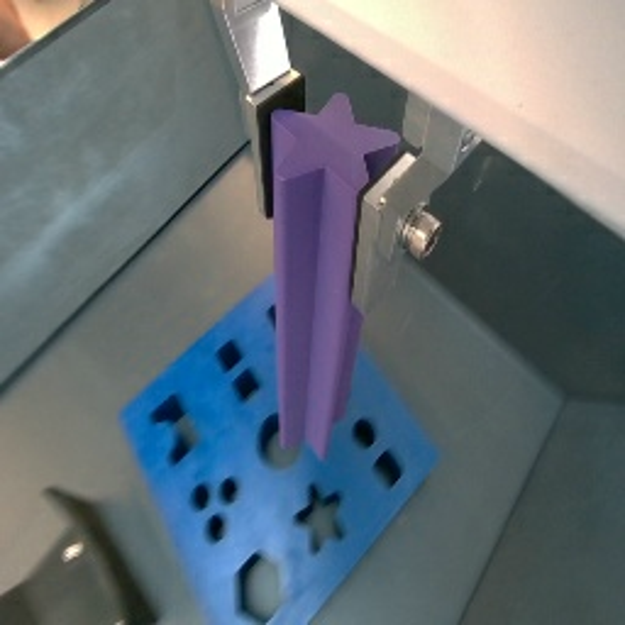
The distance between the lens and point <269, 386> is 39.1 cm.
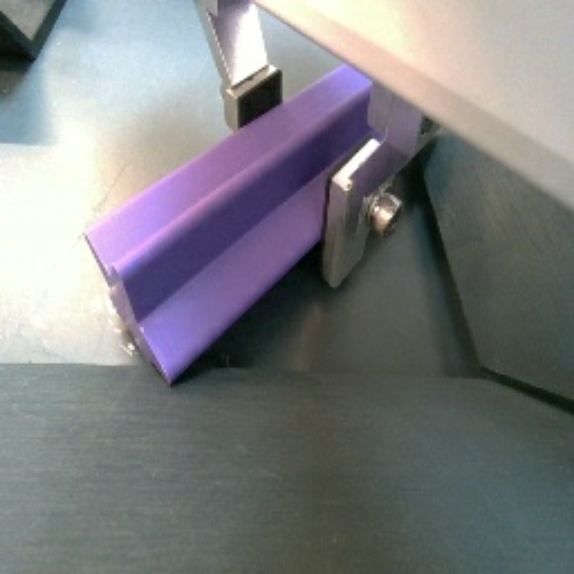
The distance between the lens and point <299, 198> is 14.0 cm.
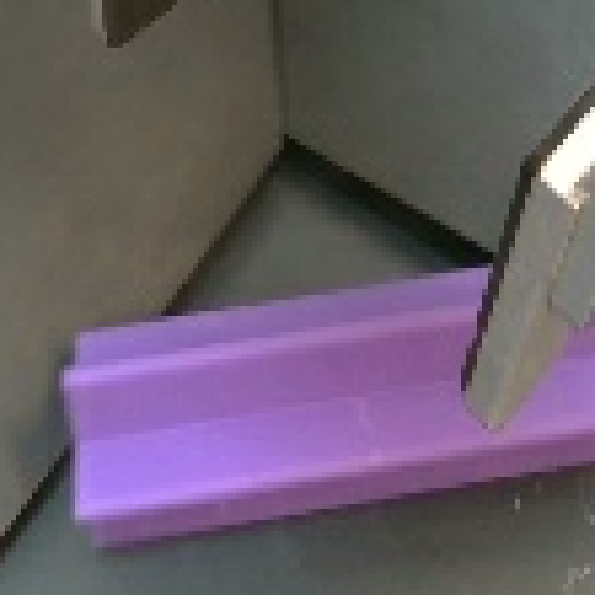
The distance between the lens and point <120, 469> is 20.1 cm.
